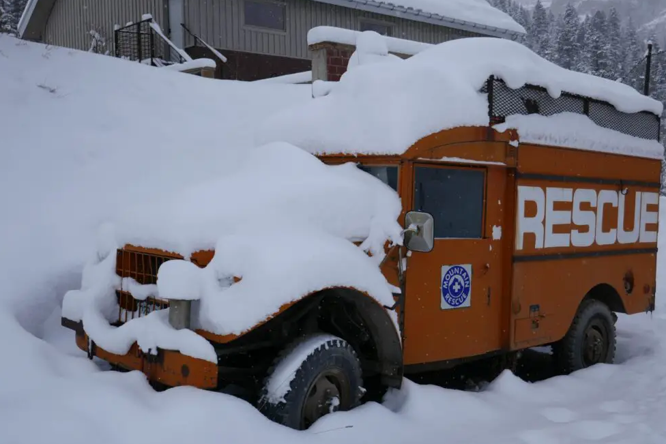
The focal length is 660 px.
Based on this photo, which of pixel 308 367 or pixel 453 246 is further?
pixel 453 246

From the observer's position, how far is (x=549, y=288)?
5437 mm

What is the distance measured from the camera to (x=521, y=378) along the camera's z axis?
20.2ft

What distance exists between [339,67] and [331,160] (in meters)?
6.53

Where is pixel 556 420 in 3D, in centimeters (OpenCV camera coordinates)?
(154, 137, 452)

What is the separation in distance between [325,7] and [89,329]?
1743 centimetres

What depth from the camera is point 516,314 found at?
5.10 m

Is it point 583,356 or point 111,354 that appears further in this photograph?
point 583,356

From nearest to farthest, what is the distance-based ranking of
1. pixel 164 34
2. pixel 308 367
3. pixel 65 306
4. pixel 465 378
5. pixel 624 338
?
pixel 308 367, pixel 65 306, pixel 465 378, pixel 624 338, pixel 164 34

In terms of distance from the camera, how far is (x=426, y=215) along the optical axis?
3.96m

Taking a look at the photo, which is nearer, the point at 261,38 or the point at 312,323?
the point at 312,323

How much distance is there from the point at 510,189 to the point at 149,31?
14.7 meters

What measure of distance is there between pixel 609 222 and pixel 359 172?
2.81 metres

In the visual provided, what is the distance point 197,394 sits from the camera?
3487 mm

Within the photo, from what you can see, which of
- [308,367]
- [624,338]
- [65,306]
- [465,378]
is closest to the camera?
[308,367]

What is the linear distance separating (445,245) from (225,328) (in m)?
1.84

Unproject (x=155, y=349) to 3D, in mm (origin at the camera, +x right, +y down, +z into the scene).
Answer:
(-981, 707, 3640)

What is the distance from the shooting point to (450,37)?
892 inches

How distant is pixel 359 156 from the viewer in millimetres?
4551

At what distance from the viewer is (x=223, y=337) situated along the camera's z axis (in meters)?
3.49

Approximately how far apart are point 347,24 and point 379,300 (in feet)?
57.2

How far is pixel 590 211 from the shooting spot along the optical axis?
5.81 metres

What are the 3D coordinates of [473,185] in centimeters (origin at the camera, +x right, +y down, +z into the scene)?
(105, -27, 487)
